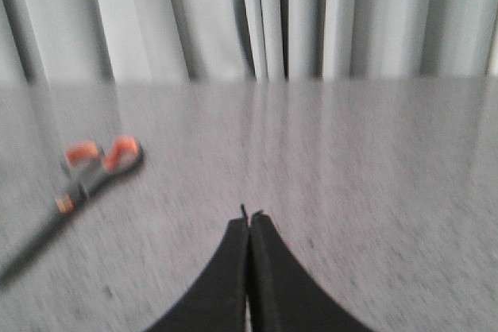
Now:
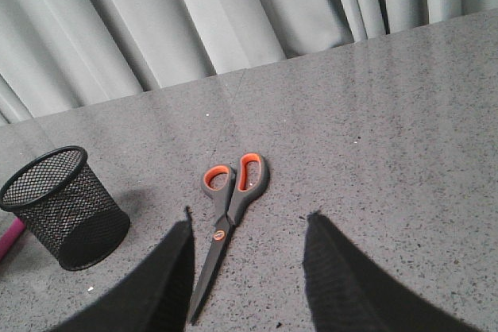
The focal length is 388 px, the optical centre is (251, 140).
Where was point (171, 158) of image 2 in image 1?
[35, 137]
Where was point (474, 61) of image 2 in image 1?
[352, 104]
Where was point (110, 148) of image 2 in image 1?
out of view
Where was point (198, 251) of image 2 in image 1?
[34, 219]
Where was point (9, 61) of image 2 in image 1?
out of view
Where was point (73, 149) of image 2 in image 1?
out of view
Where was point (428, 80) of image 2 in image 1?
[313, 111]
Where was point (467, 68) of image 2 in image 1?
[346, 107]
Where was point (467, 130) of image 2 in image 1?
[338, 147]
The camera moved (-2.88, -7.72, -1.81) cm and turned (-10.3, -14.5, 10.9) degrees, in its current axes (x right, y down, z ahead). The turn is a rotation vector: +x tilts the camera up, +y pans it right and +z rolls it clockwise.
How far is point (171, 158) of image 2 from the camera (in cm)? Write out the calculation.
Same point in image 1: (35, 137)
Lens distortion: small
Without the rotation = (35, 137) rotated by (10.3, 14.5, -10.9) degrees = (145, 99)
Parallax in y = 99 - 158 = -59 px
Pixels from centre = 99 - 140 = -41 px
Depth = (focal length * move down - pixels from centre * move ahead) / parallax = (388 * (-7.72) - (-41) * (-1.81)) / (-59) = (-2995.36 - 74.21) / (-59) = -3069.57 / (-59) = 52.0 cm
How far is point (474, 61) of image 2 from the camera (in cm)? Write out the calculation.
Same point in image 1: (352, 104)
Lens distortion: small
Without the rotation = (352, 104) rotated by (10.3, 14.5, -10.9) degrees = (456, -8)
Parallax in y = -8 - 61 = -69 px
Pixels from centre = -8 - 140 = -148 px
Depth = (focal length * move down - pixels from centre * move ahead) / parallax = (388 * (-7.72) - (-148) * (-1.81)) / (-69) = (-2995.36 - 267.88) / (-69) = -3263.24 / (-69) = 47.3 cm
